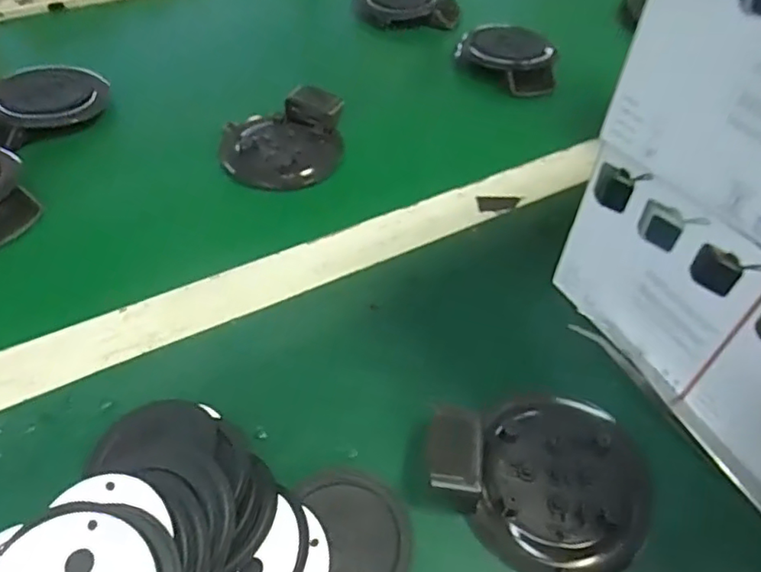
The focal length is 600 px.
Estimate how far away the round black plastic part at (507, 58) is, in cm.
54.9
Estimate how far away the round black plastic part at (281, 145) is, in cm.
46.1
